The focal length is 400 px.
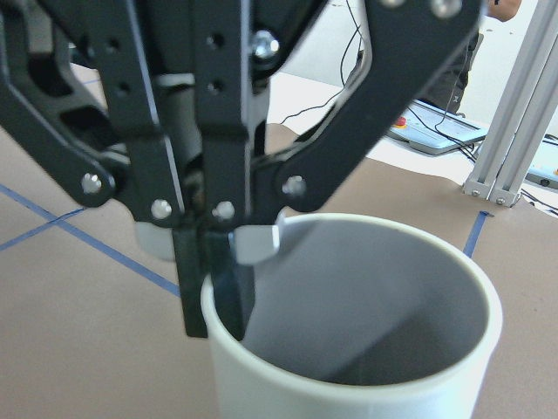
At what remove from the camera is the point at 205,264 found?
0.372 feet

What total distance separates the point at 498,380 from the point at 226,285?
30.6 centimetres

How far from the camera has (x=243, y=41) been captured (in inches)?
3.34

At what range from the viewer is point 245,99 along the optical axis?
0.09m

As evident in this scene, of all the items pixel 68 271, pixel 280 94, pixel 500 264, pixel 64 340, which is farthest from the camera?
pixel 280 94

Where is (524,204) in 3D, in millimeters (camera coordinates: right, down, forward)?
(334, -5, 551)

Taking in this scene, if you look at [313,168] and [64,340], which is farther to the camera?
[64,340]

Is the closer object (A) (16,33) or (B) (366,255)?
(A) (16,33)

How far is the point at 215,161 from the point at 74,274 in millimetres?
343

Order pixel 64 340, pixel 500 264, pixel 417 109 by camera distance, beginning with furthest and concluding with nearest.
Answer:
pixel 417 109 → pixel 500 264 → pixel 64 340

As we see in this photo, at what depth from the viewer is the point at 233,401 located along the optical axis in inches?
4.09

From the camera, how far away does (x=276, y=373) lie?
0.09 m

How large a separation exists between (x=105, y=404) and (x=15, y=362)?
3.25 inches

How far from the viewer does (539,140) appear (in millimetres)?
490

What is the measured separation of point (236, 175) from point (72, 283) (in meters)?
0.34

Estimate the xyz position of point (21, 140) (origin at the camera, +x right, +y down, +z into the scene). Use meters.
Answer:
(-0.066, -0.017, 0.103)

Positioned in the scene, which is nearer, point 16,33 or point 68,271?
point 16,33

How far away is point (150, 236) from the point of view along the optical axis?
0.373 feet

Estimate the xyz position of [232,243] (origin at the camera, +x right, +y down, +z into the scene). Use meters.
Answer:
(-0.013, 0.010, 0.109)

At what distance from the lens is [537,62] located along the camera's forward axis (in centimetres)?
45.3

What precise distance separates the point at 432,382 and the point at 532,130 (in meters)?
0.50

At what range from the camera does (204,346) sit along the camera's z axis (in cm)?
32.7

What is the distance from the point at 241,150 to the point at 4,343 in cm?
32.1
